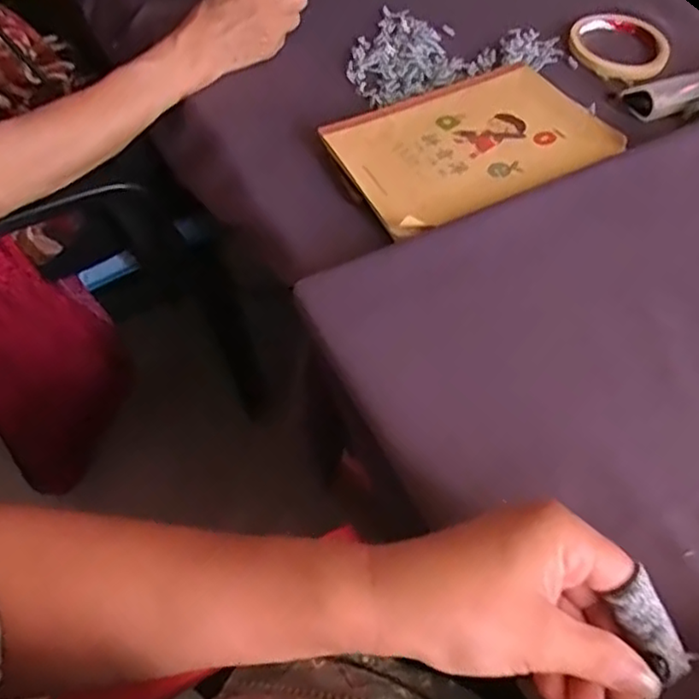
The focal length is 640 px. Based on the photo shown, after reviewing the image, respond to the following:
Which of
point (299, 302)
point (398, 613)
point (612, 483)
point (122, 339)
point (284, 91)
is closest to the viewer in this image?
point (398, 613)

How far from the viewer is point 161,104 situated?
0.584m

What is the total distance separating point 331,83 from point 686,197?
12.93 inches

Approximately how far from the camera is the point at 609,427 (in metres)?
0.372

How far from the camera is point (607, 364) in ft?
1.276

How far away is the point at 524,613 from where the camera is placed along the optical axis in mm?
246

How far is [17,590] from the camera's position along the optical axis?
0.274 m

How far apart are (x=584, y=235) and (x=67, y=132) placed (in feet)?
1.343

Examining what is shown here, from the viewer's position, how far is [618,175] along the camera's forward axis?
0.468 meters

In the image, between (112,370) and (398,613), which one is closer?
(398,613)

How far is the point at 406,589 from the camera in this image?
25.2 cm

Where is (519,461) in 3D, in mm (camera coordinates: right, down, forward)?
(97, 64, 368)

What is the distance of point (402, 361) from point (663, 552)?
0.582ft

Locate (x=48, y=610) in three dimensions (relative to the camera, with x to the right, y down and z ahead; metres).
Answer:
(-0.128, 0.111, 0.274)

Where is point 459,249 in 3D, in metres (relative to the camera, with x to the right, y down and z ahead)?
(0.074, -0.067, 0.435)

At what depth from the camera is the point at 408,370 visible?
40.2 centimetres

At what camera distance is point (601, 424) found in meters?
0.374

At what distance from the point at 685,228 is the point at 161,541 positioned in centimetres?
38.9

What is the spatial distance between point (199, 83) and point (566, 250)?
1.253 feet

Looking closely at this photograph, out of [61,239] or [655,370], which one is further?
[61,239]

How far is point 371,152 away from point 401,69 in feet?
0.471

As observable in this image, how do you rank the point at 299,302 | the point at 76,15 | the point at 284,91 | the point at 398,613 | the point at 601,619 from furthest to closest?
1. the point at 76,15
2. the point at 284,91
3. the point at 299,302
4. the point at 601,619
5. the point at 398,613

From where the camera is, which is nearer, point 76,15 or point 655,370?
point 655,370
